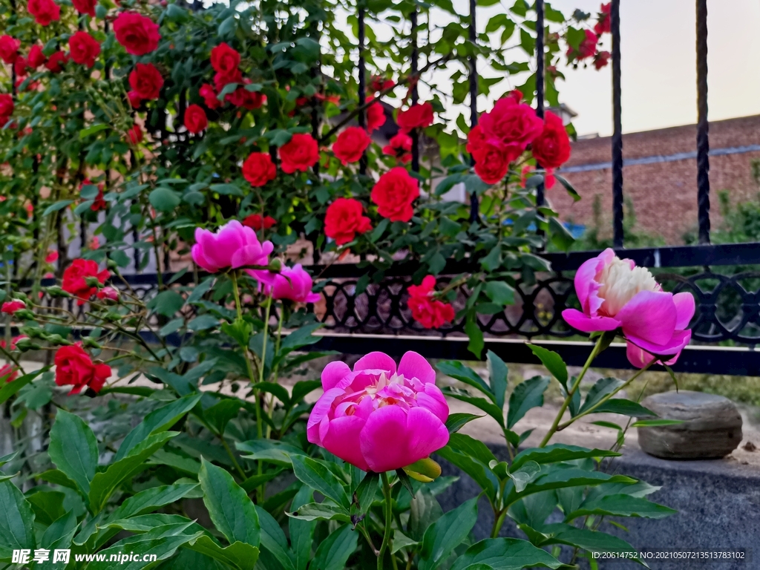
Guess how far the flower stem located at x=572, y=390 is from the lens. 68.7 centimeters.
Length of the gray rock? 15.1 centimeters.
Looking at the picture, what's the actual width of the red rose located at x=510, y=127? 8.7 centimeters.
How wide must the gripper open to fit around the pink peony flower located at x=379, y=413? 10.5 centimeters.
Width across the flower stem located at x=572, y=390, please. 0.7 centimeters.
